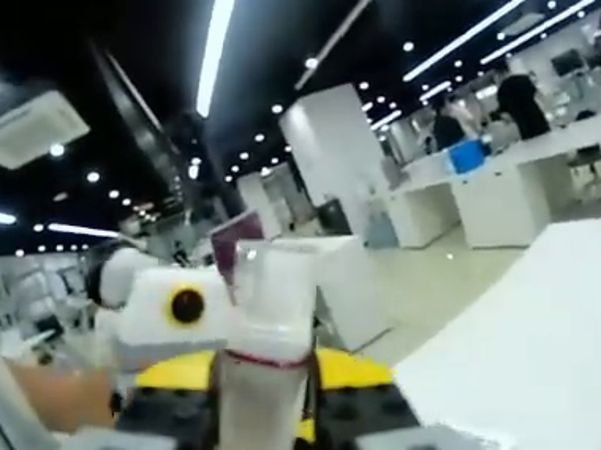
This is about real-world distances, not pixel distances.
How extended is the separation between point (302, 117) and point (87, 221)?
4.05m

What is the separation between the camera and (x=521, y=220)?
93.59 inches

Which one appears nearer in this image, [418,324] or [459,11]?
[418,324]

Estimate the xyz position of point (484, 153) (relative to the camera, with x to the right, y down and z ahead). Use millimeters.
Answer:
(2027, -738, 3166)

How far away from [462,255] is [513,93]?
6.160ft

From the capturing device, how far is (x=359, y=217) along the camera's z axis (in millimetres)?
4926

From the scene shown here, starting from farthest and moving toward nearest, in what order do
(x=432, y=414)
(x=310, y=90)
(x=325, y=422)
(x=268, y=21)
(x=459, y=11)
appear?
(x=310, y=90) → (x=459, y=11) → (x=268, y=21) → (x=432, y=414) → (x=325, y=422)

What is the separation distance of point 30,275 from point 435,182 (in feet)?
20.16

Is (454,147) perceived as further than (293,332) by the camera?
Yes

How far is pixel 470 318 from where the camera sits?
0.69 m

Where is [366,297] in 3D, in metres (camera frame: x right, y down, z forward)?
(0.455, 0.499, 2.218)

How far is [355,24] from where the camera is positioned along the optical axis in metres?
3.45

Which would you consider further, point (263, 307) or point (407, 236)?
point (407, 236)

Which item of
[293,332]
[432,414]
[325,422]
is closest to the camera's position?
[325,422]

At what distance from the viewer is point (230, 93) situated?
405.8 cm

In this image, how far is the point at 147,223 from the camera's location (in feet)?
14.96

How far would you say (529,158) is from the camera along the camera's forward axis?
2.09 m

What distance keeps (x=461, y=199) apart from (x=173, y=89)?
3.21 metres

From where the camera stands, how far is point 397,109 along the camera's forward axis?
5406 mm

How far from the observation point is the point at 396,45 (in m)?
4.39

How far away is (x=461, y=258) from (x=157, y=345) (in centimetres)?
327.0

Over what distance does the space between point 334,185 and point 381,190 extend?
0.84 metres

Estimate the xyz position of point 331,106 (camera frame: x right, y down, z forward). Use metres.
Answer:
(0.509, -1.853, 4.977)
